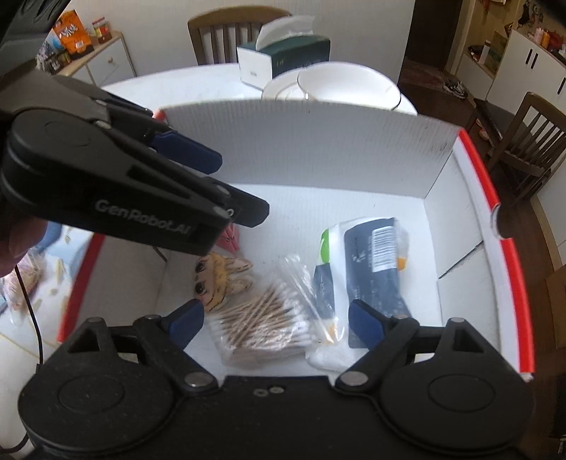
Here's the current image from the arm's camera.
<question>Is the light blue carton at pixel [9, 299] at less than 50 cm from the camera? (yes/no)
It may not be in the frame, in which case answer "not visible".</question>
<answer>not visible</answer>
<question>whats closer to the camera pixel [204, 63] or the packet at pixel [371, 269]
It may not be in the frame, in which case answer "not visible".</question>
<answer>the packet at pixel [371, 269]</answer>
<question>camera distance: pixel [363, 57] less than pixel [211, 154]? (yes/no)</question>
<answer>no</answer>
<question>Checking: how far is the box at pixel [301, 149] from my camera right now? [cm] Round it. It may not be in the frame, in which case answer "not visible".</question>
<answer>~24 cm</answer>
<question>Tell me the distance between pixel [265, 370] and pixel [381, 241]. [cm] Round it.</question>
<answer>~13 cm</answer>
